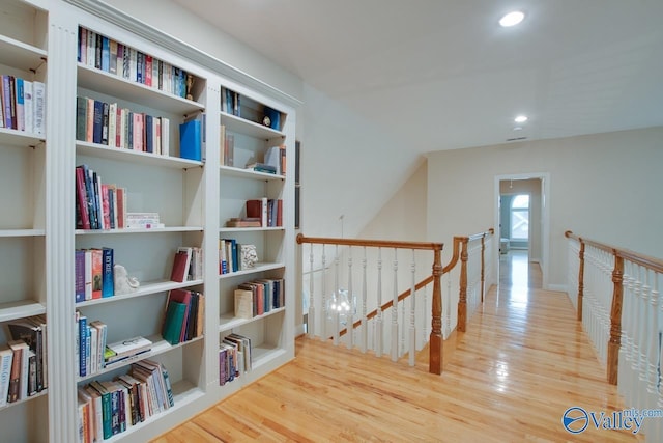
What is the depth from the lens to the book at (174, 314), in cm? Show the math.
Edges: (182, 289), (170, 344)
Actual size across the line of sight ≈ 34.4 cm
Apparent size = √((182 - 170)² + (344 - 289)²) = 56 px
Focal length ≈ 310 px
Depth = focal length · actual size / apparent size = 310 · 34.4 / 56 = 190.4 cm
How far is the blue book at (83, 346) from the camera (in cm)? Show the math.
Edges: (83, 316), (83, 376)
Actual size across the line of sight ≈ 27.9 cm
Apparent size = 376 - 316 = 60 px
Depth = focal length · actual size / apparent size = 310 · 27.9 / 60 = 144.2 cm
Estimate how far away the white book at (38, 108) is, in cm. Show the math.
Edges: (39, 81), (39, 134)
Actual size across the line of sight ≈ 22.6 cm
Apparent size = 134 - 81 = 53 px
Depth = focal length · actual size / apparent size = 310 · 22.6 / 53 = 132.2 cm
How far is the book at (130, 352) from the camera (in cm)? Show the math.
Edges: (104, 355), (151, 341)
Actual size across the line of sight ≈ 26.8 cm
Apparent size = √((151 - 104)² + (355 - 341)²) = 49 px
Depth = focal length · actual size / apparent size = 310 · 26.8 / 49 = 169.6 cm
